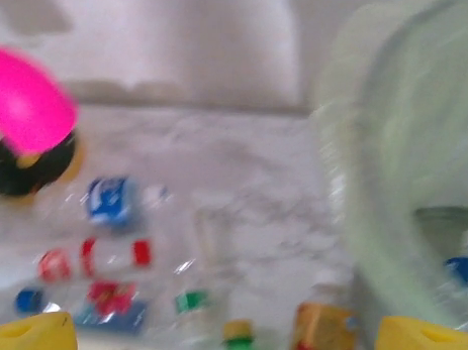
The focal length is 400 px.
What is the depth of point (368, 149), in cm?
20.0
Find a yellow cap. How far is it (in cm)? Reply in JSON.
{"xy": [239, 329], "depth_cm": 38.8}
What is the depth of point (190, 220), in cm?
51.2
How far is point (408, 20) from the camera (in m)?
0.23
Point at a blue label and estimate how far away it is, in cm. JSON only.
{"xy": [110, 196], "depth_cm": 47.8}
